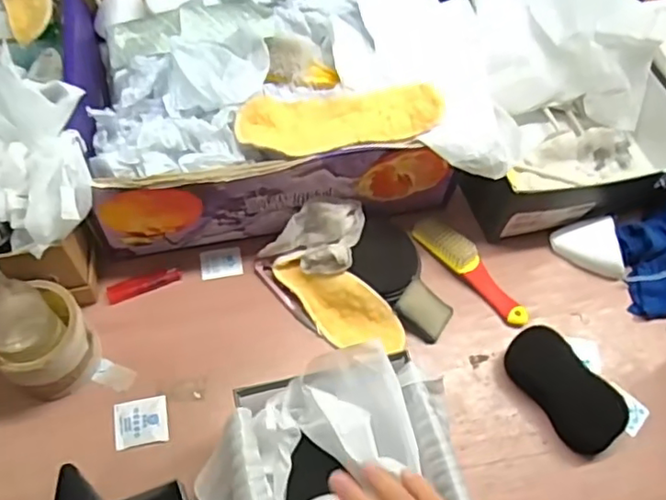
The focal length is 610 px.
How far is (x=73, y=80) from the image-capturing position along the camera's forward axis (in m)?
0.62

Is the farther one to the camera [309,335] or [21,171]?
[309,335]

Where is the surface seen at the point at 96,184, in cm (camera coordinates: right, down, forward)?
(-21.4, -5.9, 55.2)

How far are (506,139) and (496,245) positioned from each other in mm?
140

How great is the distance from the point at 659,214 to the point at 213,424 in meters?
0.56

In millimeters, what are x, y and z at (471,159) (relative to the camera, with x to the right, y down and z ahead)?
(135, -88, 600)

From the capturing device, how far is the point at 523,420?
61.4 centimetres

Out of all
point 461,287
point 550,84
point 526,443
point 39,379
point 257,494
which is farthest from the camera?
point 550,84

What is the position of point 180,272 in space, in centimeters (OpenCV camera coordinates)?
(-16.8, 2.5, 67.2)

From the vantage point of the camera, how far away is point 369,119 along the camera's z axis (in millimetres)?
612

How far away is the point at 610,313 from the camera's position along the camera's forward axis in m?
0.68

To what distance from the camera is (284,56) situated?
0.64 m

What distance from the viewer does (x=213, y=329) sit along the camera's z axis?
2.125 ft

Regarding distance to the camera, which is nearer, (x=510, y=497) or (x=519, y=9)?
(x=510, y=497)

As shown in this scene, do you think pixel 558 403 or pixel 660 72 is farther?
pixel 660 72

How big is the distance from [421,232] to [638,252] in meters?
0.24

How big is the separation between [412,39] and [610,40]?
10.32 inches

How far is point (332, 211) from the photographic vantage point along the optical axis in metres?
0.65

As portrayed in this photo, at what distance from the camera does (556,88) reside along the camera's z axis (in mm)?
761

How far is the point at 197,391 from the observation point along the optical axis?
0.61 metres

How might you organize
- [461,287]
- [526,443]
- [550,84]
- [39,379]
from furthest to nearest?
[550,84], [461,287], [526,443], [39,379]

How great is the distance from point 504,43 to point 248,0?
1.064 ft

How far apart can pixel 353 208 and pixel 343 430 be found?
0.822 feet
